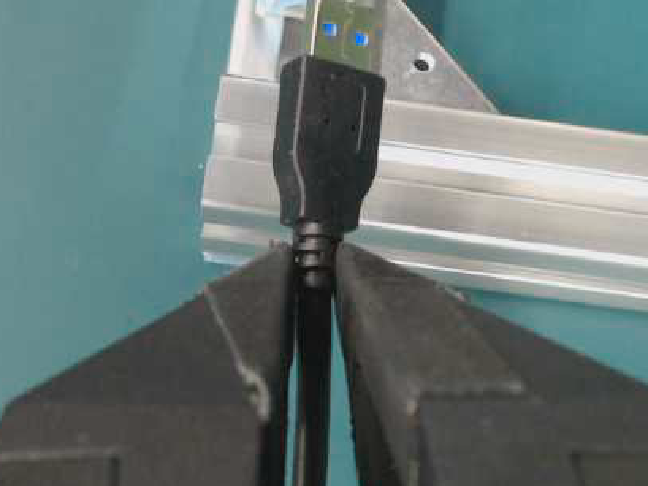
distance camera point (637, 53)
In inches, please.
Roughly 10.4 inches from the viewpoint.
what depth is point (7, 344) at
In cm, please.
The depth is 22.1 centimeters.
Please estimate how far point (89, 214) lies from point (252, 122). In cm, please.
~4.7 centimeters
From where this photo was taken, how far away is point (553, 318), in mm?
Its depth is about 237 millimeters.
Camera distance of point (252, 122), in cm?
Maybe 21.4 centimeters.
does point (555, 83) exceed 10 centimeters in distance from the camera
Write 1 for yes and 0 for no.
1
